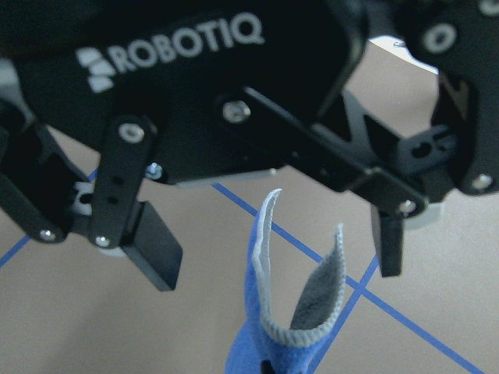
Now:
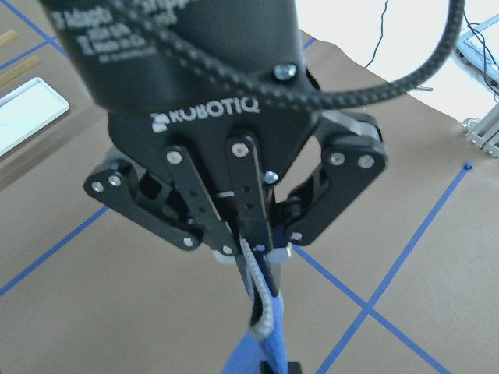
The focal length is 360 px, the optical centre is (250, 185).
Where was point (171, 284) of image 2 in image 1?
[143, 283]
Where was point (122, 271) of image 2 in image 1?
[87, 274]
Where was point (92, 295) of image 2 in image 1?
[55, 305]
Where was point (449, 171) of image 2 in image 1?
hidden
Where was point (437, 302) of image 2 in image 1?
[431, 275]
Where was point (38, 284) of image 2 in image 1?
out of view
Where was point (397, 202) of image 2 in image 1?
hidden
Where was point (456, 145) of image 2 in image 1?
hidden
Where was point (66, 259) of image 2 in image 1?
[21, 267]
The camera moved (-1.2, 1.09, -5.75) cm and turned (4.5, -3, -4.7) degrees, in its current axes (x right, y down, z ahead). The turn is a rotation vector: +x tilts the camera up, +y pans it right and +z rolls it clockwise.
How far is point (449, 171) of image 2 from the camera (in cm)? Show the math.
In image 1: hidden, so can't triangulate
Estimated depth: about 63.1 cm
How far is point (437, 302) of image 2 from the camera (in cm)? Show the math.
In image 1: (431, 275)
Lens distortion: small
Corrected for the turn = (431, 275) rotated by (-4.5, 3, 4.7) degrees = (451, 325)
Parallax in y = 325 - 302 = 23 px
Pixels from centre = 325 - 185 = 140 px
Depth = (focal length * move down - pixels from centre * move ahead) / parallax = (360 * 1.09 - 140 * (-5.75)) / 23 = (392.4 - (-805)) / 23 = 1197.4 / 23 = 52.1 cm
